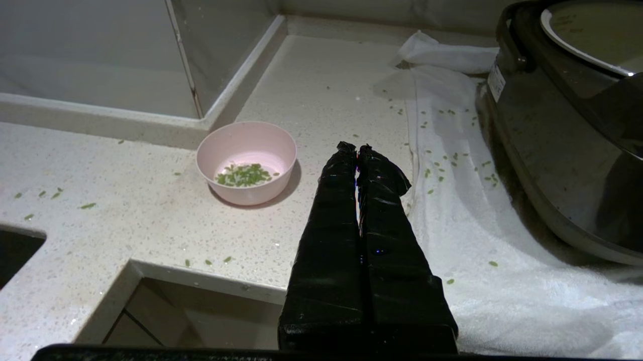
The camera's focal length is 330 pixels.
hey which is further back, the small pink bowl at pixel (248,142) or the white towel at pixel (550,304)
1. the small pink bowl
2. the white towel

1

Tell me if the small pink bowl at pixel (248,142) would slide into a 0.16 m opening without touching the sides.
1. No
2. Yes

2

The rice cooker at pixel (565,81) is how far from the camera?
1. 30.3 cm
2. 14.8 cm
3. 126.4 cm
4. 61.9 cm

1

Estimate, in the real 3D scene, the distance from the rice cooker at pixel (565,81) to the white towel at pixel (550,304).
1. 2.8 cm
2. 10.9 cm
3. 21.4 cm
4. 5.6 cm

3

